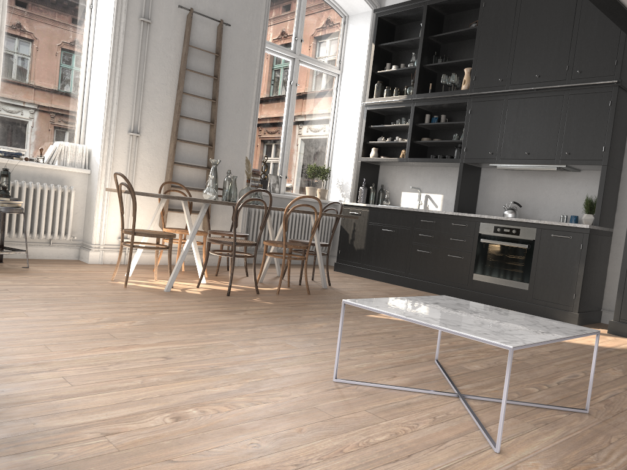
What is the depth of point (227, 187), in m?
5.143
